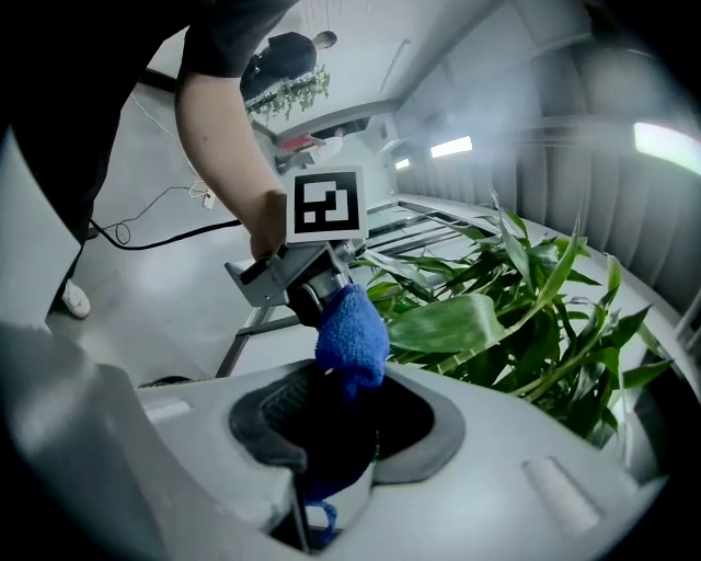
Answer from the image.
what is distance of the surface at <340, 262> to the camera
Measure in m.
I'd estimate 0.145 meters.
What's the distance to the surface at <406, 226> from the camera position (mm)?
I'd estimate 2675 millimeters.
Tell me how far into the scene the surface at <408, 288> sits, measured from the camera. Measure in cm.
I'd estimate 39.0 centimeters.
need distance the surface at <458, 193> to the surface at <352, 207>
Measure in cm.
It's about 387.2 centimeters.
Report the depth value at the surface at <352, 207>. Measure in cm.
Maybe 11.8 centimeters.
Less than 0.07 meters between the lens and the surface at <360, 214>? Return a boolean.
False
